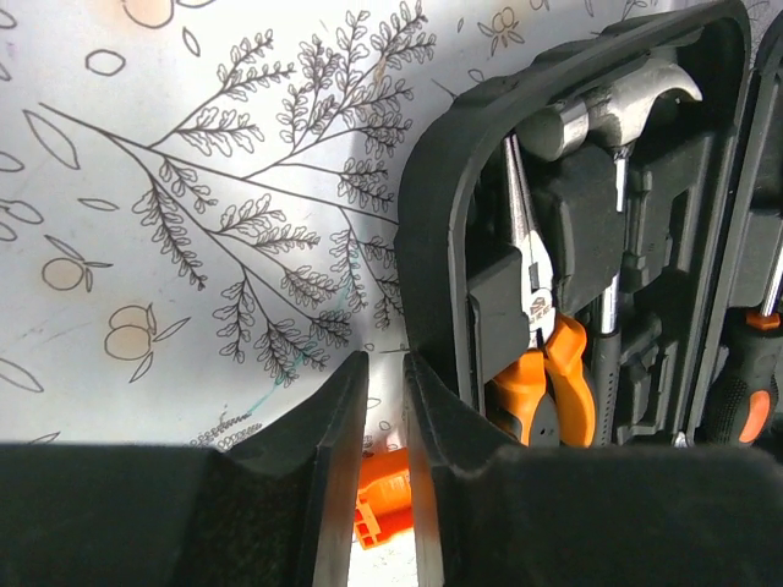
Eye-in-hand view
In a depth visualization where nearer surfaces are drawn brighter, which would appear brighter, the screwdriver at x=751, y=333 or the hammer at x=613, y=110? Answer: the hammer
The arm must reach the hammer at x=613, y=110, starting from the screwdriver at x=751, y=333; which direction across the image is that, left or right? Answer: left
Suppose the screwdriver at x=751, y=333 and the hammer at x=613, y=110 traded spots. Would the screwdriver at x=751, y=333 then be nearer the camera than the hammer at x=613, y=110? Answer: yes
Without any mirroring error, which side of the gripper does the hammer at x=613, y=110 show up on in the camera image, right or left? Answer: right
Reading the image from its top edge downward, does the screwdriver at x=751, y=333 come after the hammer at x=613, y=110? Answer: yes
